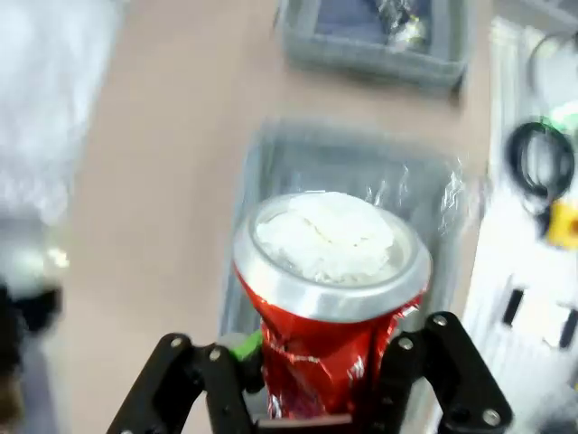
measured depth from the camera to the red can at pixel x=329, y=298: 3.6 inches
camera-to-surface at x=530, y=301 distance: 17.3 inches
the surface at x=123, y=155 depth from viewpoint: 17.0 inches
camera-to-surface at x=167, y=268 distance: 16.6 inches
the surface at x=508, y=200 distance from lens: 19.5 inches
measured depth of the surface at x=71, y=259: 17.4 inches
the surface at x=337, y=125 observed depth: 15.7 inches
